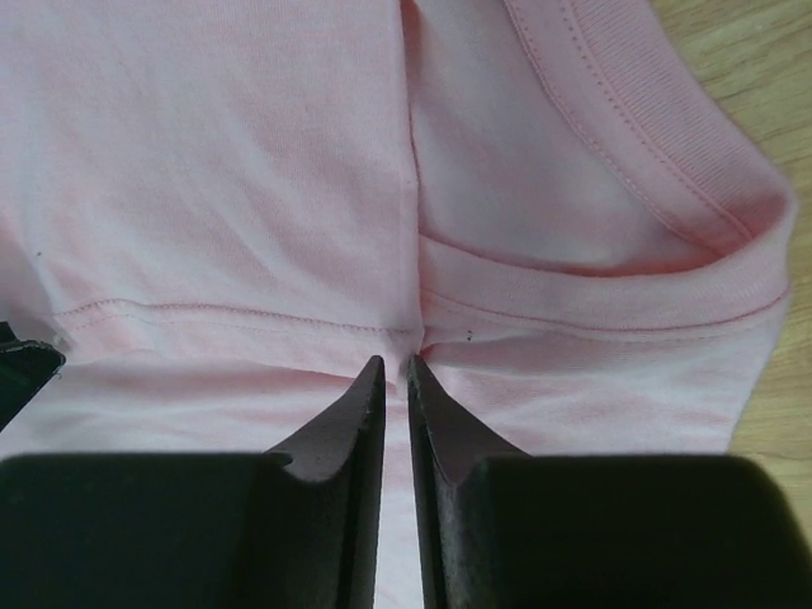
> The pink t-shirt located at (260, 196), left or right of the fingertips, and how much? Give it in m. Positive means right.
-0.037
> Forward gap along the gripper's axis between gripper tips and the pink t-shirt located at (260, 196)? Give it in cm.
2.7
